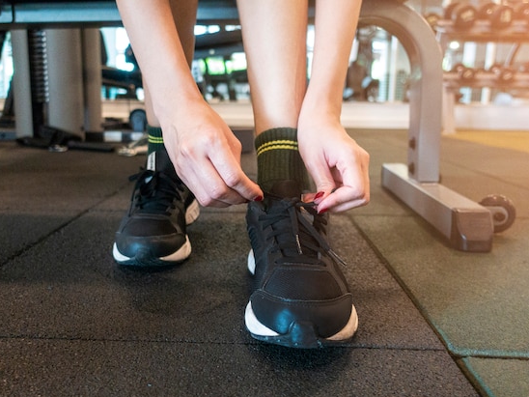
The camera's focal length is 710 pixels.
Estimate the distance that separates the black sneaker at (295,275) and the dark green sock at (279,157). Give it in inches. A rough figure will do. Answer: ~6 inches
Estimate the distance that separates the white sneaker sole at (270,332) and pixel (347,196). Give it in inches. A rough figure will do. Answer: ~6 inches
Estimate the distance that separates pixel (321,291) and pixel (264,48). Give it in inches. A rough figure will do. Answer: ~11 inches
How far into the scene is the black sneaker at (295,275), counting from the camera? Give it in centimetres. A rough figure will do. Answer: ~67 centimetres
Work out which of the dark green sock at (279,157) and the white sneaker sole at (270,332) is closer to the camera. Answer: the white sneaker sole
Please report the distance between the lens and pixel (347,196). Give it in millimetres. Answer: ~661 millimetres
